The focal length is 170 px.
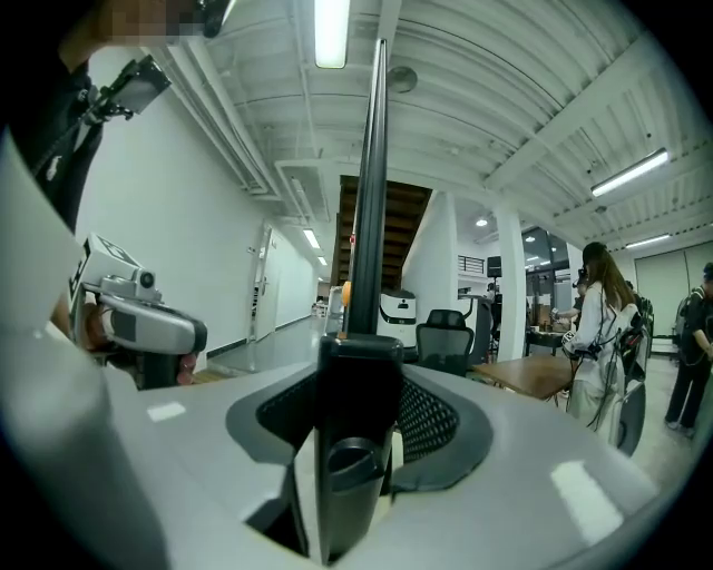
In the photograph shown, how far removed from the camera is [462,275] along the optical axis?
3.280 meters

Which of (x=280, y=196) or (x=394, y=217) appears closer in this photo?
(x=280, y=196)

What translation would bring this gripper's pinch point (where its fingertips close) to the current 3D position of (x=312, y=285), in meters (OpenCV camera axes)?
(-1.203, 0.050, 4.311)

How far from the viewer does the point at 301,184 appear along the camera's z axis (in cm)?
206.2

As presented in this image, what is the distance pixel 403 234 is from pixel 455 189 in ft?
3.911

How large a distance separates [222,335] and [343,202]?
8.536 feet

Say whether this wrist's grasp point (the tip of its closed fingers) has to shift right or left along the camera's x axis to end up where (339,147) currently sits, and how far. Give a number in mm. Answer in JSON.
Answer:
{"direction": "left", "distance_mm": 200}

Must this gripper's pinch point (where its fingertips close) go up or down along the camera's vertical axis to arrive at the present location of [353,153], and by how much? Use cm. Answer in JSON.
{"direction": "up", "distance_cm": 154.9}

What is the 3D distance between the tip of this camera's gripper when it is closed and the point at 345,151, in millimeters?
2209

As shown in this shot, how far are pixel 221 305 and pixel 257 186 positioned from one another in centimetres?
174.4

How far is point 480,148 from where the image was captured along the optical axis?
1.279 m

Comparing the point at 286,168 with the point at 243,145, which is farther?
the point at 286,168

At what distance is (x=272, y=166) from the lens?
1.789 meters

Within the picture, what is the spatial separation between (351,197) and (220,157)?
1.836m

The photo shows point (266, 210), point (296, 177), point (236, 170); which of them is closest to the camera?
point (236, 170)

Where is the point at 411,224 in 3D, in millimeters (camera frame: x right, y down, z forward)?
(926, -985, 2719)

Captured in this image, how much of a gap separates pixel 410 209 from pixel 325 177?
1365 mm

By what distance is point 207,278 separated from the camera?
164.1 cm

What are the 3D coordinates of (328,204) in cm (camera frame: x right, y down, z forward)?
(-48.4, -127.5, 259.5)

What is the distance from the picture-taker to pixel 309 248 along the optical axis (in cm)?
391.0

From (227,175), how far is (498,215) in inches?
149.14

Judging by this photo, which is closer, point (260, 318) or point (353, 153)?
point (353, 153)

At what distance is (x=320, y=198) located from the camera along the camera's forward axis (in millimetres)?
2573

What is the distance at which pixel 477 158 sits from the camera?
142.7cm

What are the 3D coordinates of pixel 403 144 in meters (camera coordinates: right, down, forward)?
(0.498, -1.484, 1.478)

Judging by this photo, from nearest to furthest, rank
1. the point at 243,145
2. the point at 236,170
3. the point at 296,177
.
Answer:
the point at 243,145, the point at 236,170, the point at 296,177

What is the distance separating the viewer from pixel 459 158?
1.500m
